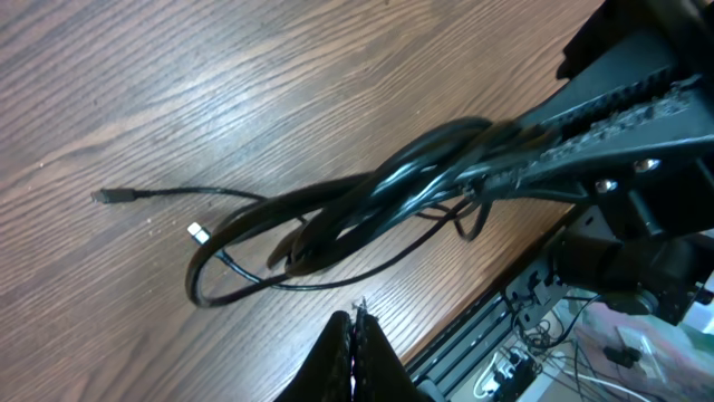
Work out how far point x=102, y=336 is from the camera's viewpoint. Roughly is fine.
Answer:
Measured from the camera, point x=102, y=336 is 305 millimetres away.
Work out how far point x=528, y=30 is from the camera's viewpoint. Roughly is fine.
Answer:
Measured from the camera, point x=528, y=30 is 450 millimetres away.
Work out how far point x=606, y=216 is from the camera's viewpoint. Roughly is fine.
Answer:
Measured from the camera, point x=606, y=216 is 170 millimetres away.
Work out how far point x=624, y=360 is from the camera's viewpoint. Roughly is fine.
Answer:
Measured from the camera, point x=624, y=360 is 1481 millimetres away.
